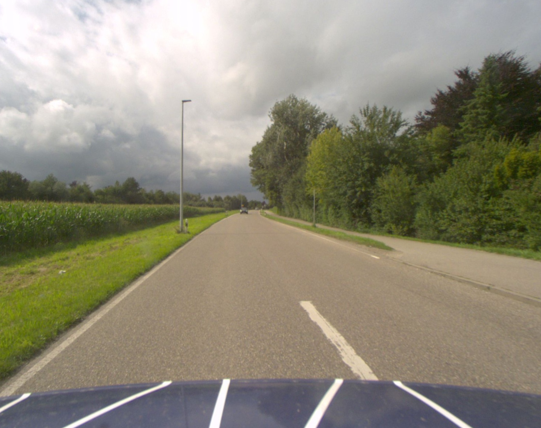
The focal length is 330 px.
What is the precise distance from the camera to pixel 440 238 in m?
19.2

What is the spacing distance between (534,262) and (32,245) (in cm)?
1750

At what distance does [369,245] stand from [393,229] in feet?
33.0

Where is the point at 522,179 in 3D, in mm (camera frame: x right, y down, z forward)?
(10284, -1413, 15361)

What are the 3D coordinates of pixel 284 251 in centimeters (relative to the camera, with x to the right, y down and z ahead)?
(41, 134, 1228)

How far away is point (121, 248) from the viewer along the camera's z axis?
14.7 metres

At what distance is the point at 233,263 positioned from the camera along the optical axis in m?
9.71

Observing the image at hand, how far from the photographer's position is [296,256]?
10907mm

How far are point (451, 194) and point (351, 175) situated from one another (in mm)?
7828

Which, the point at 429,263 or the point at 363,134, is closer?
the point at 429,263

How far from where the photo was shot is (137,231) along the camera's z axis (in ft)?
80.0

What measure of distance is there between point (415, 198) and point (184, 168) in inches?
570

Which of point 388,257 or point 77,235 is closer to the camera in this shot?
point 388,257

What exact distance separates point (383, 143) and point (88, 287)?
2391cm

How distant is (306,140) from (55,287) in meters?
52.2

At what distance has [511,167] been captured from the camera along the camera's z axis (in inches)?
612

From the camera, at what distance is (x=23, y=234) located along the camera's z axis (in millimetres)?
12220

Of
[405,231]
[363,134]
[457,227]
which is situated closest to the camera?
[457,227]

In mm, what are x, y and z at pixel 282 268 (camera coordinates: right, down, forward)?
(257, 1427, 8859)

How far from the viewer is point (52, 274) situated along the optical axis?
860 cm

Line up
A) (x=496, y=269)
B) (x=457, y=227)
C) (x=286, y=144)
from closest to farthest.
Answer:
1. (x=496, y=269)
2. (x=457, y=227)
3. (x=286, y=144)

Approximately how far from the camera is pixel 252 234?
761 inches

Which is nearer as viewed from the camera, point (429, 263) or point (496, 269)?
point (496, 269)
